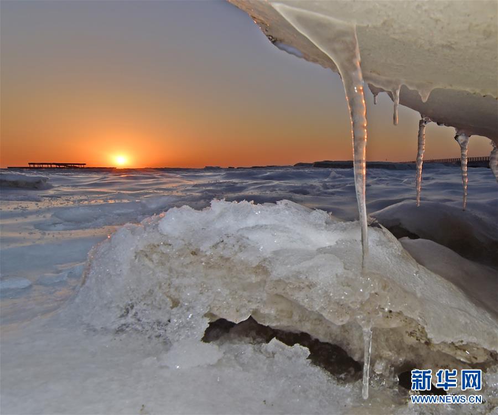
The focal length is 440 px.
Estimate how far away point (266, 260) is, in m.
0.516
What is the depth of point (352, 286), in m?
0.478
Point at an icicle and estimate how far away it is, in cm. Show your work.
Location: (351, 78)
Edges: (318, 14), (362, 264)
Apparent size = √((362 - 318)² + (264 - 14)²) = 254 px
Real size ≈ 28.0 cm
Distance from the camera = focal length · real size / apparent size = 440 · 28.0 / 254 = 48.5 cm
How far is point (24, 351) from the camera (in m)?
0.454
